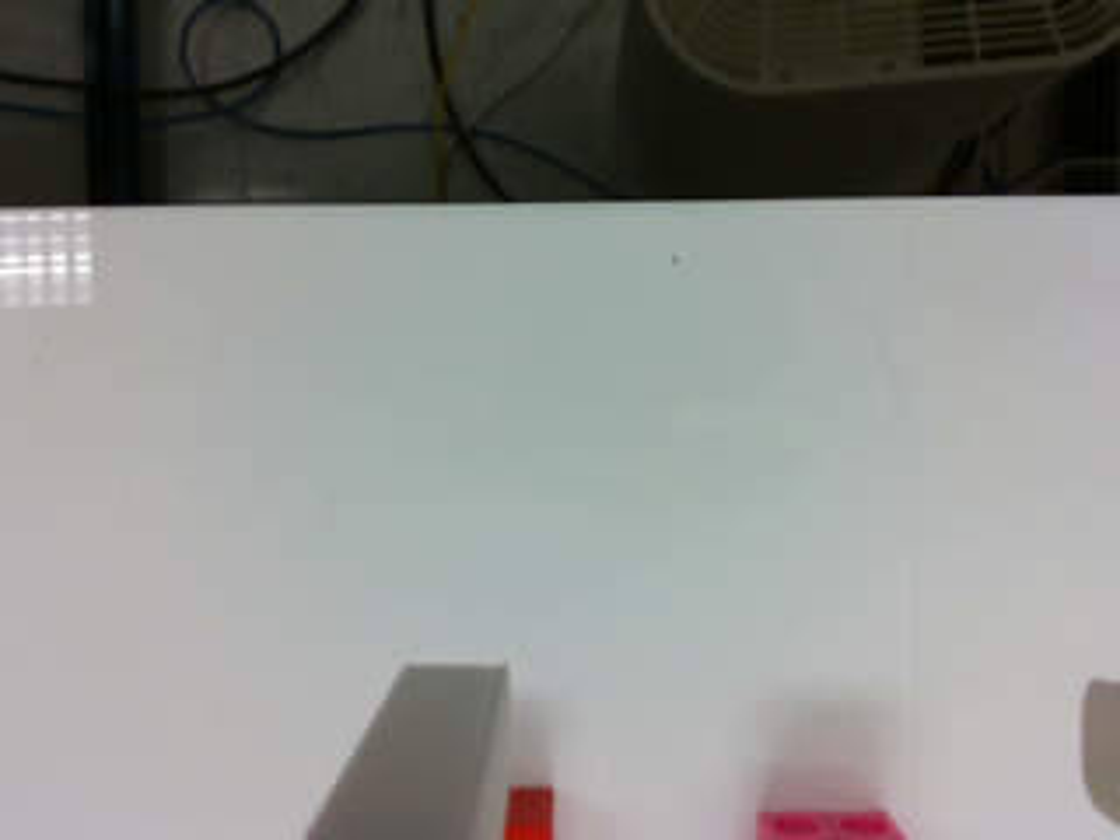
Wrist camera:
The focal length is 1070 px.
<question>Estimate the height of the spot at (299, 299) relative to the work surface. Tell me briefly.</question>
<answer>Its height is 0 inches.</answer>
